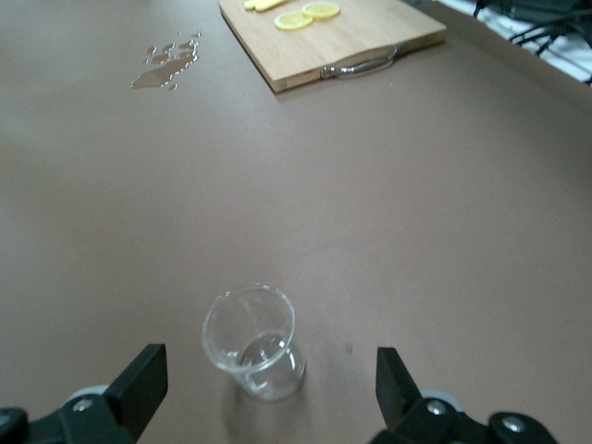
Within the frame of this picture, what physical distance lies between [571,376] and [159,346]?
0.713 feet

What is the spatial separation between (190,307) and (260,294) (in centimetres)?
5.2

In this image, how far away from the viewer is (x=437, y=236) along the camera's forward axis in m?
0.269

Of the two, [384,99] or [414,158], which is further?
[384,99]

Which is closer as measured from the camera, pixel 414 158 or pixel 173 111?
pixel 414 158

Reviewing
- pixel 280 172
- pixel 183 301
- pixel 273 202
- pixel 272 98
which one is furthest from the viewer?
pixel 272 98

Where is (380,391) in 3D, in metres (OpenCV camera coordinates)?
(0.033, 0.067, 0.142)

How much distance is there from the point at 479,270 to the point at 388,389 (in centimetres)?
15.1

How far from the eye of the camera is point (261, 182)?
33.5 cm

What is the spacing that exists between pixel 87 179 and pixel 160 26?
16.12 inches

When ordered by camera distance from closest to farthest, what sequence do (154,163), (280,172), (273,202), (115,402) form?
(115,402), (273,202), (280,172), (154,163)

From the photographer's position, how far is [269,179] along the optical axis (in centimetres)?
33.5

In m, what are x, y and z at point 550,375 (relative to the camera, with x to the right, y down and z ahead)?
(0.141, 0.085, 0.199)

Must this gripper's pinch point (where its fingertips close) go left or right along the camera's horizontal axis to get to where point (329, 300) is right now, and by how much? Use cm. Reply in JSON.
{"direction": "right", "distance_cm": 3.2}

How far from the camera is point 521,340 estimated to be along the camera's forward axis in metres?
0.212

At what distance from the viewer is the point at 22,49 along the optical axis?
660mm

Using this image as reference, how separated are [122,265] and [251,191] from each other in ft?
0.408

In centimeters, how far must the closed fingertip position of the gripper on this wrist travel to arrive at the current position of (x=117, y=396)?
7.0

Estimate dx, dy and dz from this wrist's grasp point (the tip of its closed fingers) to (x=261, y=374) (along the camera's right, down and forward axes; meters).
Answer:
(-0.012, 0.033, 0.057)

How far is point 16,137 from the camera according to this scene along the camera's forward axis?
1.492 feet

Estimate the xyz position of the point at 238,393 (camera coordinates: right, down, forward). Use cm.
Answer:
(-3.6, 10.3, 21.6)

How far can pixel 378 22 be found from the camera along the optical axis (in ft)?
1.593

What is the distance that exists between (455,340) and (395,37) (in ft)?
1.272

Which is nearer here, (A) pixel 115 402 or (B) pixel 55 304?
(A) pixel 115 402

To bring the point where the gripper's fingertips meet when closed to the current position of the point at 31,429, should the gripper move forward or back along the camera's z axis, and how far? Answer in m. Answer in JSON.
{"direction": "back", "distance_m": 0.066}

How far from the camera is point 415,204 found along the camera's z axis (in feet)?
0.958

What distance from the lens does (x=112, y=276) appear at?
0.286 meters
